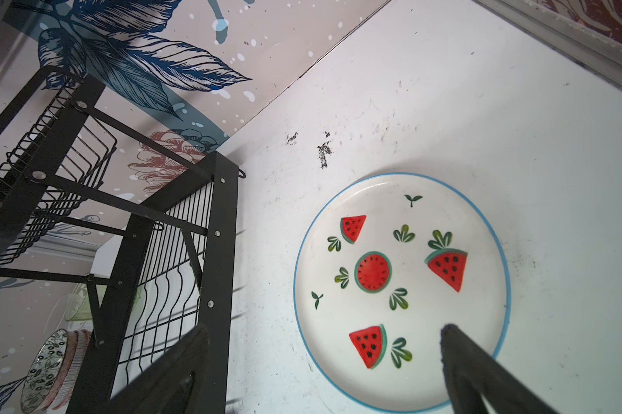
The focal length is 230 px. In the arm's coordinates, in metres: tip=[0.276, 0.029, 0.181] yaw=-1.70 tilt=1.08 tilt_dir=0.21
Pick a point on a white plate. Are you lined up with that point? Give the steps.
White plate: pixel (408, 388)
Going straight down, the gripper lands at: (413, 338)
Error right in the image ≈ -0.011 m
Error up in the image ≈ -0.035 m
Image right, in the arm's axes = (cos(yaw), sin(yaw)) = (cos(-1.70), sin(-1.70)) = (-0.129, -0.992)
Image up, in the arm's axes = (-sin(yaw), cos(yaw)) = (0.992, -0.129)
Move = error right * image right + error up * image up = -0.011 * (-0.129, -0.992) + (-0.035) * (0.992, -0.129) = (-0.033, 0.015) m
Target = tip + move = (0.276, 0.029) + (-0.033, 0.015) = (0.243, 0.044) m
Length of the move = sqrt((-0.033)^2 + 0.015^2) = 0.036 m
Lined up (within 0.02 m)? 0.036 >= 0.02, so no
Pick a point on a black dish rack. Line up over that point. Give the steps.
Black dish rack: pixel (52, 179)
Going straight down, the gripper lands at: (413, 338)
Error right in the image ≈ -0.253 m
Error up in the image ≈ 0.125 m
Image right, in the arm's axes = (cos(yaw), sin(yaw)) = (cos(-1.70), sin(-1.70)) = (-0.129, -0.992)
Image up, in the arm's axes = (-sin(yaw), cos(yaw)) = (0.992, -0.129)
Move = error right * image right + error up * image up = -0.253 * (-0.129, -0.992) + 0.125 * (0.992, -0.129) = (0.157, 0.235) m
Target = tip + move = (0.276, 0.029) + (0.157, 0.235) = (0.433, 0.264) m
Length of the move = sqrt(0.157^2 + 0.235^2) = 0.283 m
Lined up before moving (within 0.02 m)? 0.283 >= 0.02, so no
